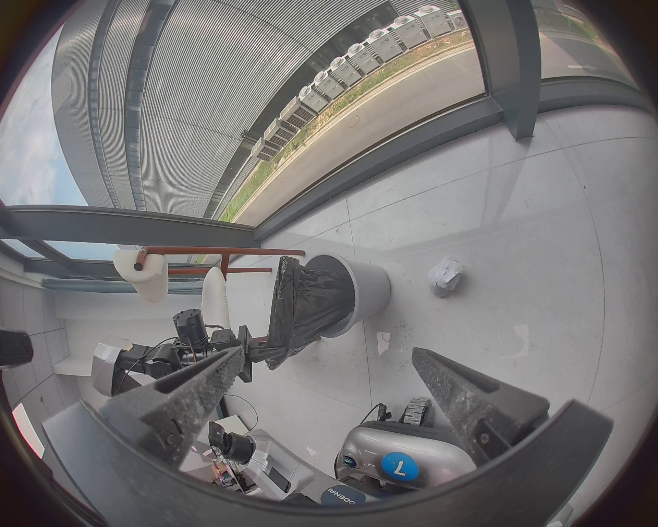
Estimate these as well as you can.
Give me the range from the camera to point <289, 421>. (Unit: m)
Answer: 0.979 m.
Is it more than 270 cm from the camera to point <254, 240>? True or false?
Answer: False.
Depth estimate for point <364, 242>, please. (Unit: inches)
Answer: 25.9 in.
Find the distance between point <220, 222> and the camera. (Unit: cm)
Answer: 104.1 cm.
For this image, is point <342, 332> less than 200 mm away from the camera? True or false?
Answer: False.
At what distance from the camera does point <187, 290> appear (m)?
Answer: 2.490 m.
